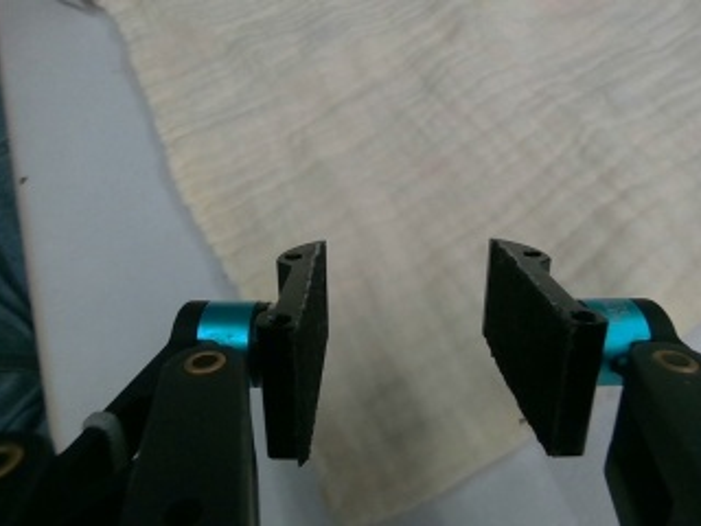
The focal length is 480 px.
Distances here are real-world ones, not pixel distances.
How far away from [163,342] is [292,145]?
0.261ft

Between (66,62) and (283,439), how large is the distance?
0.21 metres

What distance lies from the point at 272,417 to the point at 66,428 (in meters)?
0.08

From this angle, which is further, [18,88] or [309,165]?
[18,88]

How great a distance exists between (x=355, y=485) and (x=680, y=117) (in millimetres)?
161

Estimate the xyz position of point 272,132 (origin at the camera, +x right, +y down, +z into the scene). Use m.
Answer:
(-0.028, -0.047, 0.174)

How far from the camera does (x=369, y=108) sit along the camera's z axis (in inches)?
6.93

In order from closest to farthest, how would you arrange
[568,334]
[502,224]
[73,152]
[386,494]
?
[568,334] → [386,494] → [502,224] → [73,152]

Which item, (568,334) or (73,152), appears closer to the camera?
(568,334)

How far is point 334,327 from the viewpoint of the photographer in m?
0.13

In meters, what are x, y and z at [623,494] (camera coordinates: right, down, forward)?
(0.039, 0.033, 0.067)

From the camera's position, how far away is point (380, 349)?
130 millimetres

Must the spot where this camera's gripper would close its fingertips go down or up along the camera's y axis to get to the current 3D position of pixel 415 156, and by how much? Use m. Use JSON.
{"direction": "up", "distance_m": 0.043}

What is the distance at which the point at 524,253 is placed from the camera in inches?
3.56

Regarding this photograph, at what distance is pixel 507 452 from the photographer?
0.375 ft

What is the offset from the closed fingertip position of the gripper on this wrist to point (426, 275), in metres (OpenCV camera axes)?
(0.011, -0.003, 0.028)

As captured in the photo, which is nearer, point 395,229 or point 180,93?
point 395,229

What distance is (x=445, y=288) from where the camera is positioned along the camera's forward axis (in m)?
0.14

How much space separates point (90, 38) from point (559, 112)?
0.661 feet

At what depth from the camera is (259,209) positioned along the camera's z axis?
0.515 feet

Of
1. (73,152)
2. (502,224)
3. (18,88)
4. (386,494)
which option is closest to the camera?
(386,494)

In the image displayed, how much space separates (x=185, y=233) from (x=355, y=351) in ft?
0.23

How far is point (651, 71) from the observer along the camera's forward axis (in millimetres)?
174

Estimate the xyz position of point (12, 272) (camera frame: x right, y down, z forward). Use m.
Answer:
(-0.195, 0.006, 0.276)

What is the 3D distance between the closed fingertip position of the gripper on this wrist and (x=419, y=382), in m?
0.03

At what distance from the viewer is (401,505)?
111mm

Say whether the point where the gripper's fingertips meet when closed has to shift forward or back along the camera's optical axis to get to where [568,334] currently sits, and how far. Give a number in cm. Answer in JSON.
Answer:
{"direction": "back", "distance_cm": 4.4}
